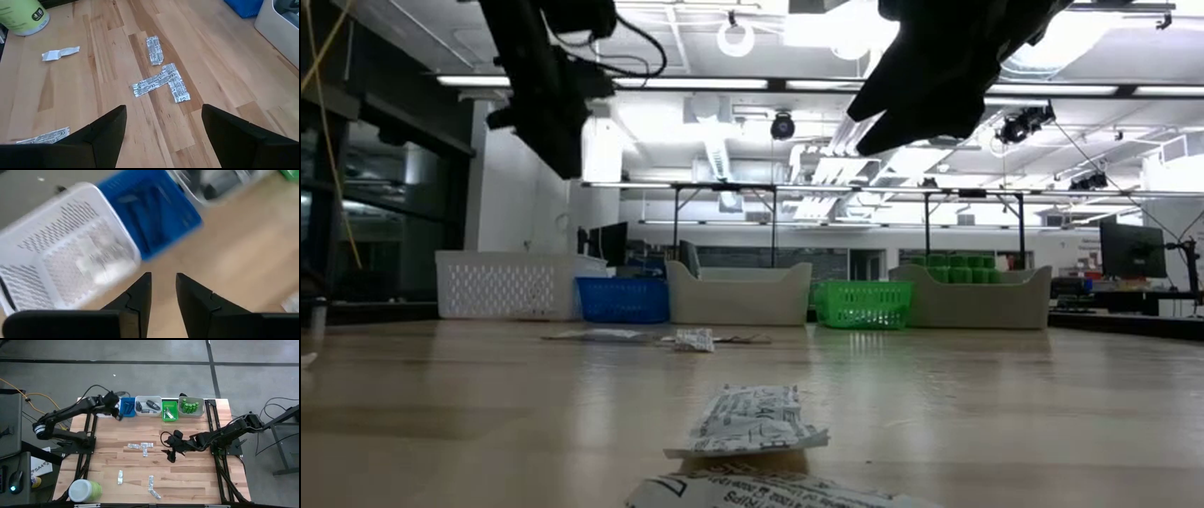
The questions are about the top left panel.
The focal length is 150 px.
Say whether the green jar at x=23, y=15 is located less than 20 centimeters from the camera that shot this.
nope
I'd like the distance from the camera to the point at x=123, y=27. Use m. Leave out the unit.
0.388
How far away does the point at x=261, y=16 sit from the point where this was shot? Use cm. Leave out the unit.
31.3
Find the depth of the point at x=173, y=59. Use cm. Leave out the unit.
32.2
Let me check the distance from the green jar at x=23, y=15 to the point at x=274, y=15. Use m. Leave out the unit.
0.556
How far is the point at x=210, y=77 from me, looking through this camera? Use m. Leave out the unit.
0.293
